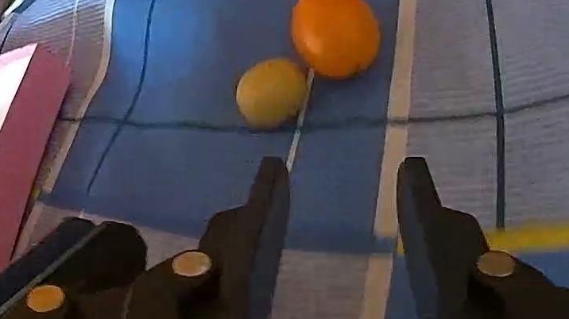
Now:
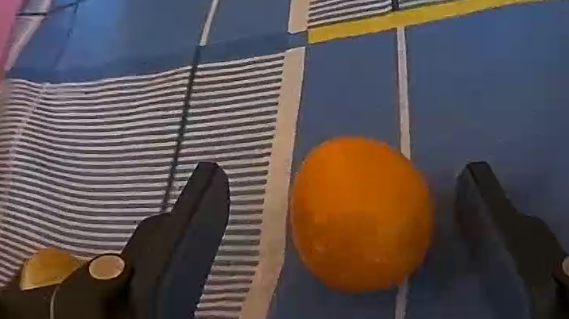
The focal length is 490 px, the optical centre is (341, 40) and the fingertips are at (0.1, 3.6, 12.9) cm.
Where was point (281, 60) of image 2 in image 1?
[364, 272]
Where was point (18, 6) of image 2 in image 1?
[58, 109]
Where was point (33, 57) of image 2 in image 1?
[72, 178]
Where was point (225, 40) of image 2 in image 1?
[297, 226]
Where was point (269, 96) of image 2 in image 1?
[345, 315]
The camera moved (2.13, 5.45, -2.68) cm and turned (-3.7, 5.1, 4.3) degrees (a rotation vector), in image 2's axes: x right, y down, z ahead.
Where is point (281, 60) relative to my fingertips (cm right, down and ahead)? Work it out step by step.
In image 1: (364, 272)
Lens distortion: too large to triangulate
Depth ~ 17.2 cm
Right of the camera = (x - centre x) * depth / focal length = (281 - 341) * 17.2 / 490 = -2.1 cm
Down from the camera = (y - centre y) * depth / focal length = (60 - 40) * 17.2 / 490 = 0.7 cm
From the fingertips = (right, down, depth) - fingertips = (-2.1, 0.7, 17.2) - (0.1, 3.6, 12.9) = (-2.2, -2.9, 4.3) cm
Between the fingers? no
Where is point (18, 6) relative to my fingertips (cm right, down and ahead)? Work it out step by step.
In image 1: (58, 109)
Lens distortion: too large to triangulate
Depth ~ 25.0 cm
Right of the camera ~ -19.6 cm
Down from the camera ~ -2.0 cm
From the fingertips = (right, down, depth) - fingertips = (-19.6, -2.0, 25.0) - (0.1, 3.6, 12.9) = (-19.7, -5.6, 12.1) cm
Between the fingers? no
